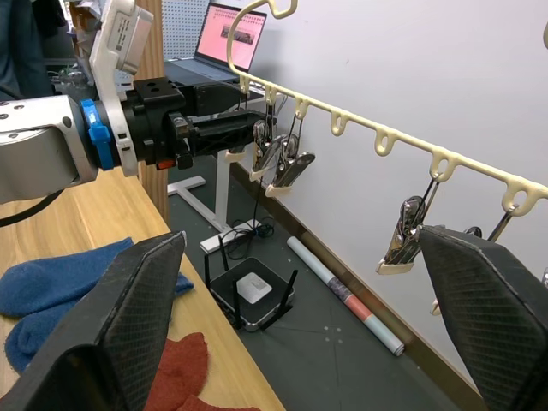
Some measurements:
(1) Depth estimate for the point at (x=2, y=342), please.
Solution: 31.7 cm
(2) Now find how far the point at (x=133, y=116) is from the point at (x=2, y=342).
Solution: 27.2 cm
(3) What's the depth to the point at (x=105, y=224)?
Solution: 47.5 cm
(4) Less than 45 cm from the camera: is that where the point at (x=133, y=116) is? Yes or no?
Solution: yes
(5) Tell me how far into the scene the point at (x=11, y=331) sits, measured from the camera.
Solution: 31.1 cm
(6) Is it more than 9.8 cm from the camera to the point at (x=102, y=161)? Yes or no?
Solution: yes
